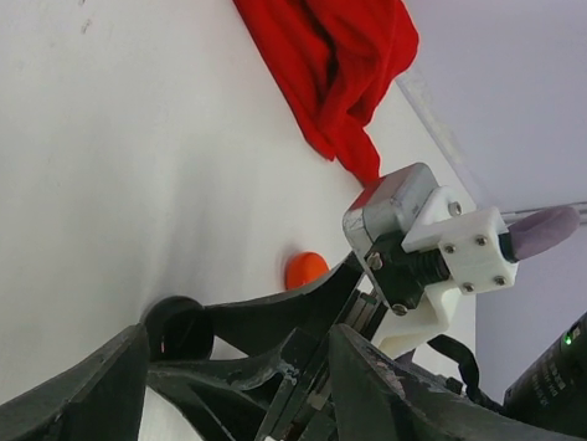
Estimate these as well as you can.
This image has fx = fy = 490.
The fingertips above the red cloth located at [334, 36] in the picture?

no

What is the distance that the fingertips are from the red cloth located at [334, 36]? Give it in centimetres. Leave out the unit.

32.6

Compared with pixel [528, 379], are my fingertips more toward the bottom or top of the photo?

top

